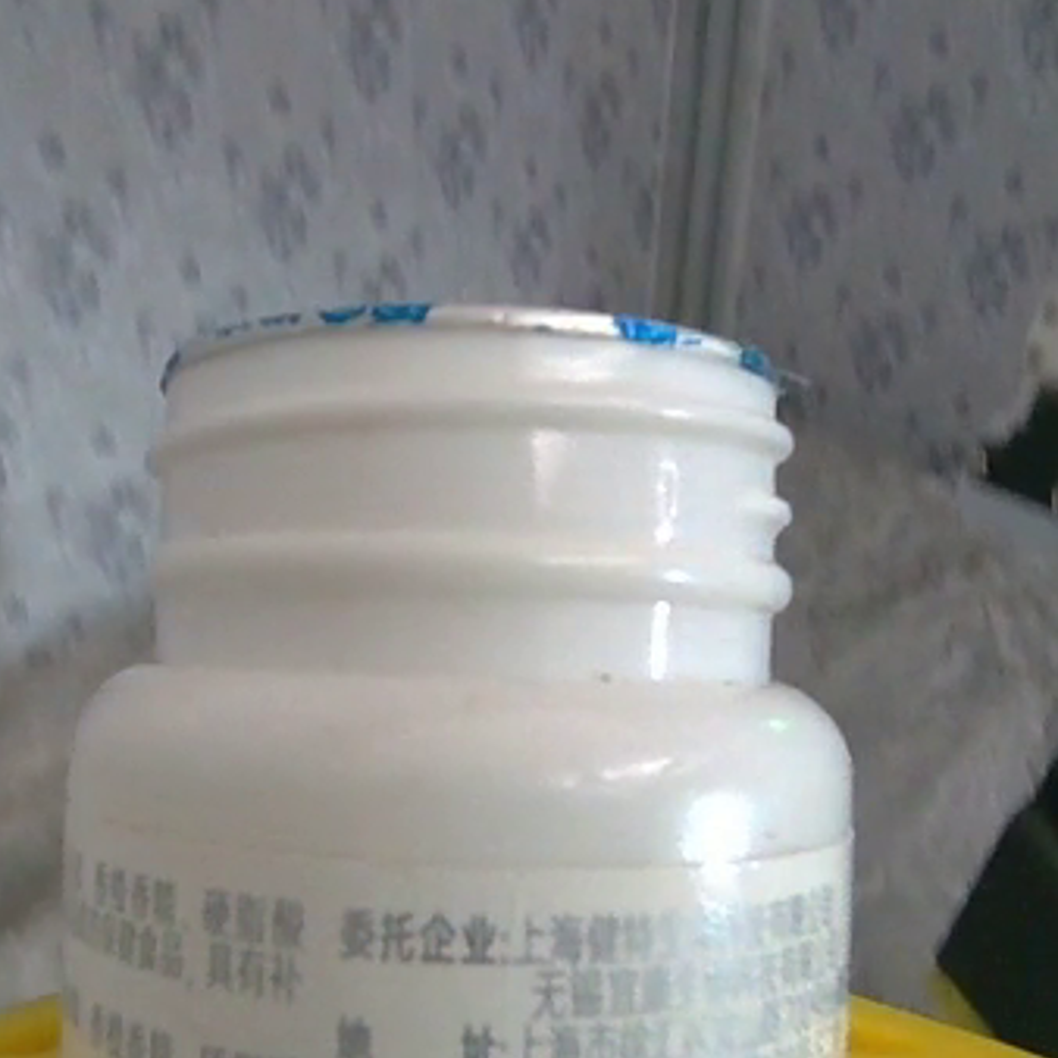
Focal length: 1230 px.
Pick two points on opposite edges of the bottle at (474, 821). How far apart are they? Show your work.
Actual size ≈ 3.9 cm
Endpoints: (67, 821), (849, 821)
Size in pixels = 849 - 67 = 782 px
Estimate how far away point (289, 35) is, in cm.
55.0
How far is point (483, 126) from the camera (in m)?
0.654
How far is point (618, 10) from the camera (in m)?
0.692
